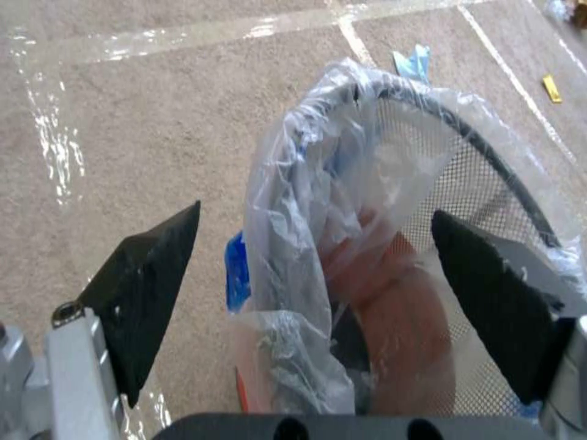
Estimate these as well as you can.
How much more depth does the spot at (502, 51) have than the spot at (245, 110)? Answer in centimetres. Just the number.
45.8
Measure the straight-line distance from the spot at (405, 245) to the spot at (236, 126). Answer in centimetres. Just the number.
31.0
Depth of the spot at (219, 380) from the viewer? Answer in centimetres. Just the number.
35.6
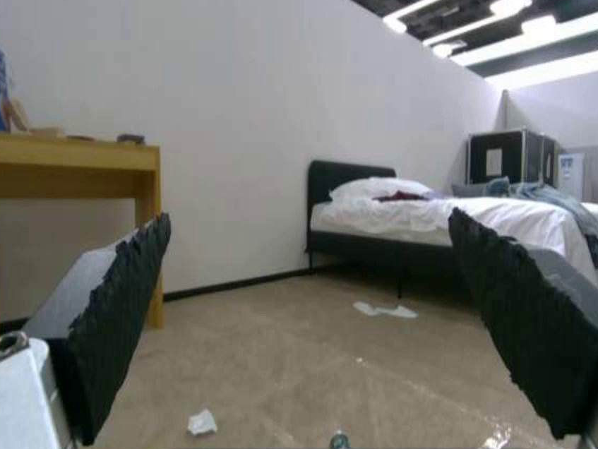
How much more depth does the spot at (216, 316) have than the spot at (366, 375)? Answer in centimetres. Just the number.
64.7
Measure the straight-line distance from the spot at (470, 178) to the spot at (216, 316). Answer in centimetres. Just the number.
472.9
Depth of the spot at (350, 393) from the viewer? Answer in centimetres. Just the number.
133.0
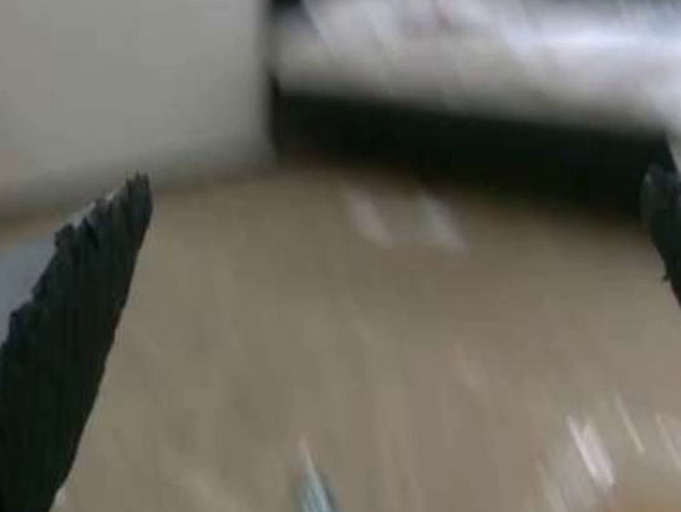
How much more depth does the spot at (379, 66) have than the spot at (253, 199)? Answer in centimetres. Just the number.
38.0
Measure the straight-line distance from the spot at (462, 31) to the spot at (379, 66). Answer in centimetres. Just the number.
40.7
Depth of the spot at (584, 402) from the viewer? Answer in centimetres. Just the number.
111.2
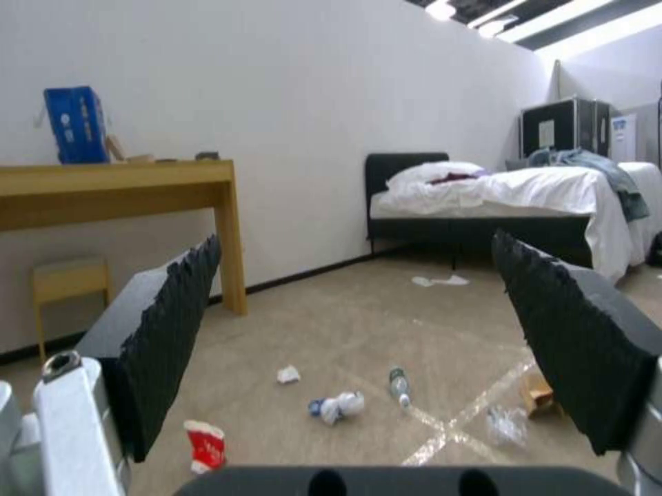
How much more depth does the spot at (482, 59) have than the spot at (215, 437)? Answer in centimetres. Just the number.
378.0
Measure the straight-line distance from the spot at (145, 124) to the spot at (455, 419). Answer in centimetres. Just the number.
228.9
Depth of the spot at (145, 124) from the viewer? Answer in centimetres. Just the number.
225.4
